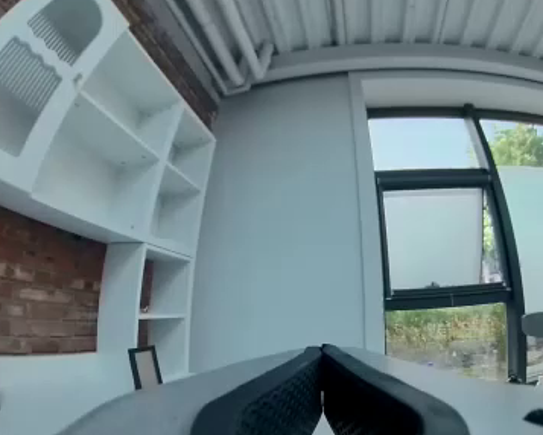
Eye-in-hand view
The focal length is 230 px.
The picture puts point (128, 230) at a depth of 71.8 cm.
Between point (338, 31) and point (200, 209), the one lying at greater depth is point (338, 31).
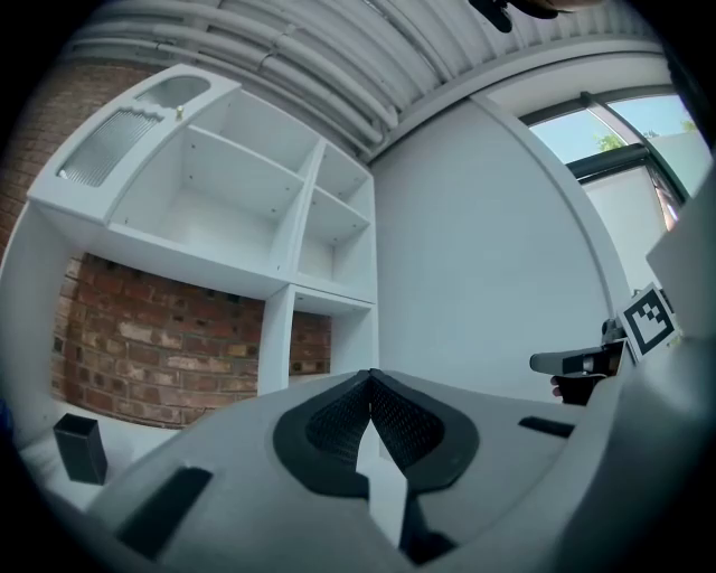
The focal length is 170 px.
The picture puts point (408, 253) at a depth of 88.6 cm.
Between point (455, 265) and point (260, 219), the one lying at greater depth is point (455, 265).
